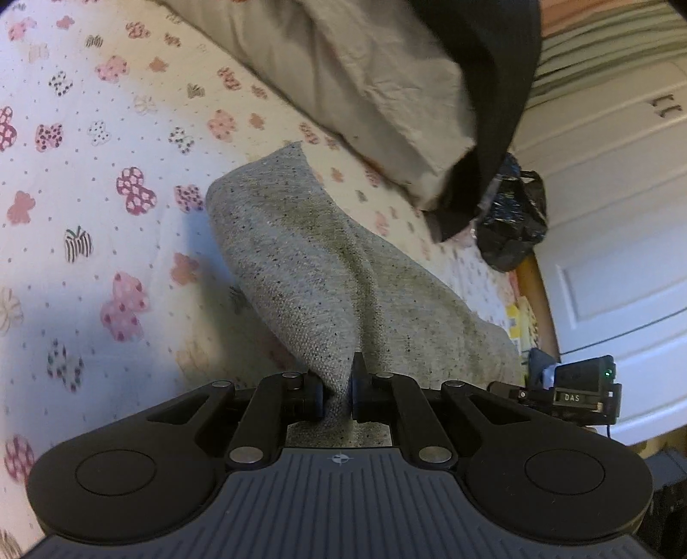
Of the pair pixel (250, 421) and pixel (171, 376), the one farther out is pixel (171, 376).
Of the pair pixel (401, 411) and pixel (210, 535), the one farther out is pixel (401, 411).
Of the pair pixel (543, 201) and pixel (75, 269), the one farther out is pixel (543, 201).
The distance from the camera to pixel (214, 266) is 0.191 meters.
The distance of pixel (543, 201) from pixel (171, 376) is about 1.102 meters.
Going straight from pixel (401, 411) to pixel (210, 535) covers 0.058 meters.
